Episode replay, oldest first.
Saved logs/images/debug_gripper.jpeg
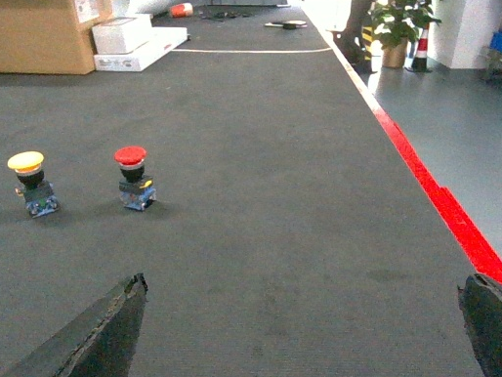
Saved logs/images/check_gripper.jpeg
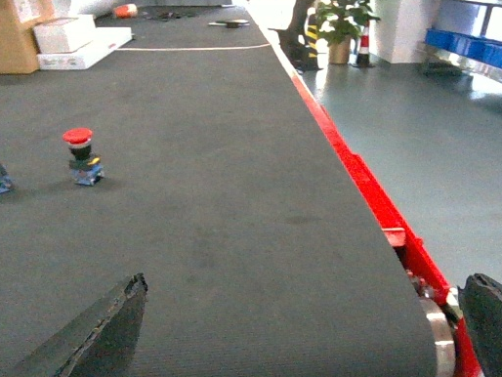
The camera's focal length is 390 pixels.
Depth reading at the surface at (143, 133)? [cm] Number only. 78.1
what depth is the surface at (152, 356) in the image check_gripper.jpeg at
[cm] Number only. 34.4
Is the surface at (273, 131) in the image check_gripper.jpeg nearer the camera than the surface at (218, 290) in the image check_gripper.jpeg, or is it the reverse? surface at (218, 290) in the image check_gripper.jpeg
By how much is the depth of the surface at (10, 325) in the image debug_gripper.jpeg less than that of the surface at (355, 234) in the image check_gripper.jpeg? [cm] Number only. 11.9
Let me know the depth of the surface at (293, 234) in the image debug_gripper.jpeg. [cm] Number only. 47.5
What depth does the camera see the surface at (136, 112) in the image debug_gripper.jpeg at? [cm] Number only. 87.4
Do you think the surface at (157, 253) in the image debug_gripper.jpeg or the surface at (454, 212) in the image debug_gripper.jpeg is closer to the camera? surface at (157, 253) in the image debug_gripper.jpeg
